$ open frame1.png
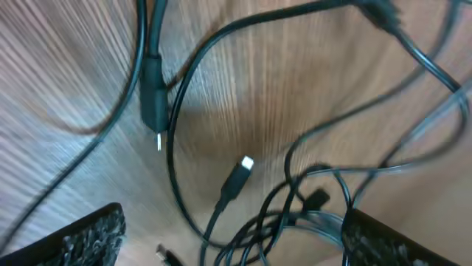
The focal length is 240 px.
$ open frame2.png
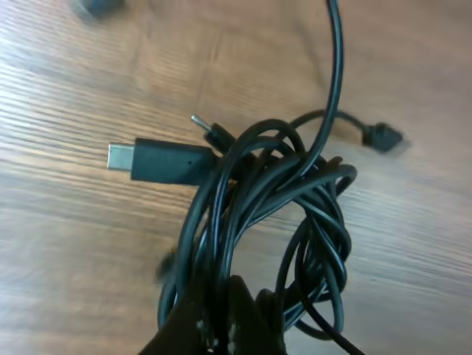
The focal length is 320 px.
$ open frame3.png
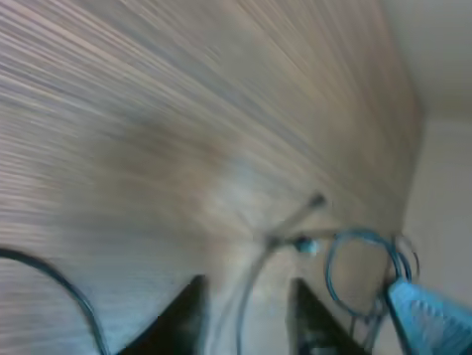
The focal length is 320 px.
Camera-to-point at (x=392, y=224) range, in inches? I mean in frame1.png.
Around 25.6 in.
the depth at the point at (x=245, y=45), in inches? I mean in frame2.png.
6.8 in, roughly.
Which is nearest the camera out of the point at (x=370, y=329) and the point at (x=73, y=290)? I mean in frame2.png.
The point at (x=73, y=290) sits closer.
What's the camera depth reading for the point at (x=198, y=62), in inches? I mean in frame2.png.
6.6 in or so.
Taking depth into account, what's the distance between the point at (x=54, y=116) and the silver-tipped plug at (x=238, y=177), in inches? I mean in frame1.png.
roughly 5.2 in
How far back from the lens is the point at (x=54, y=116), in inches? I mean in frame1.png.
The point at (x=54, y=116) sits about 4.5 in away.
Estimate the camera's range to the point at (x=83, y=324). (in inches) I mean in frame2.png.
Its depth is about 6.7 in.
